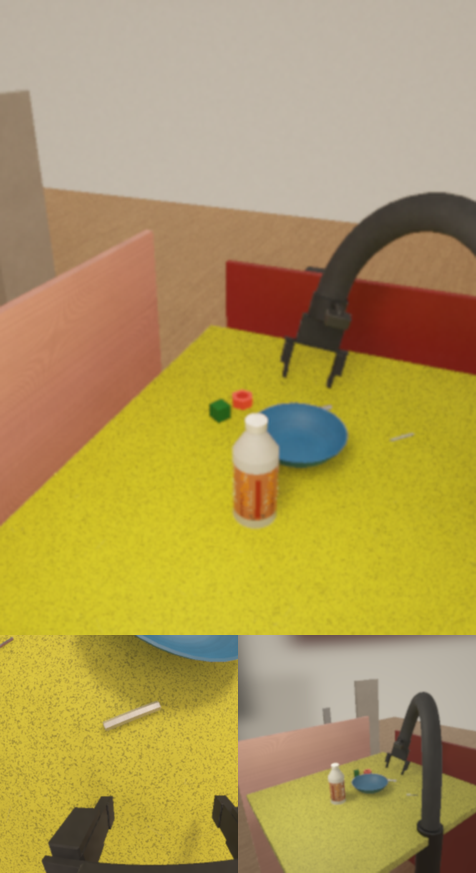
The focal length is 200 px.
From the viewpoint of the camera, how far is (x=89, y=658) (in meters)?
0.168

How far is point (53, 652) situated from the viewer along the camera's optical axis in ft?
0.544

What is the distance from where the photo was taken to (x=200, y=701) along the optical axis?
0.175 metres

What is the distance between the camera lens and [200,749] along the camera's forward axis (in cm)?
17.6

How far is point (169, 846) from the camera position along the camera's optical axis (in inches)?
6.93

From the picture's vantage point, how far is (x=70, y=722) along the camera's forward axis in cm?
16.8

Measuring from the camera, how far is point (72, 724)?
0.169 meters

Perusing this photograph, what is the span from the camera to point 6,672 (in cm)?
16.3

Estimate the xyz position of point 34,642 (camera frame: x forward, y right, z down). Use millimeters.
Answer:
(164, -87, -109)

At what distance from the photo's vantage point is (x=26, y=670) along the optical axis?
165mm
